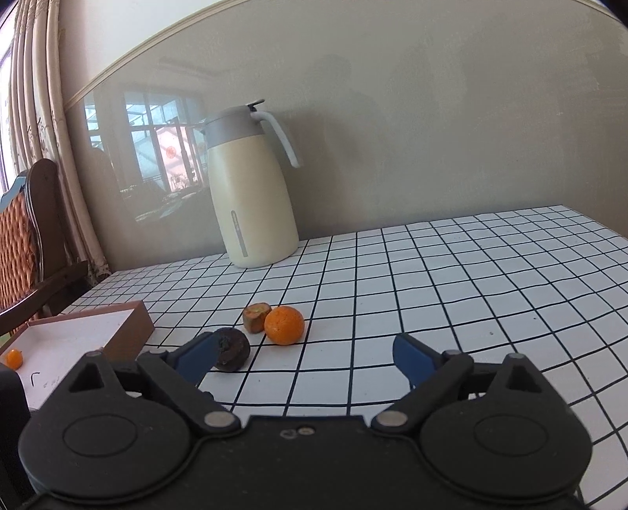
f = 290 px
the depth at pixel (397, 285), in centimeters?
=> Somewhere near 34.1cm.
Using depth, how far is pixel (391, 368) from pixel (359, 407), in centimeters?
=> About 4.5cm.
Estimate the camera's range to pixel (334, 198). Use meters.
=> Estimated at 0.565m.
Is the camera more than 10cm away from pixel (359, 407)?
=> Yes
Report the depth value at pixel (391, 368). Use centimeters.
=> Roughly 22.0cm.
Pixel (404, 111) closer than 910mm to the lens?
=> Yes
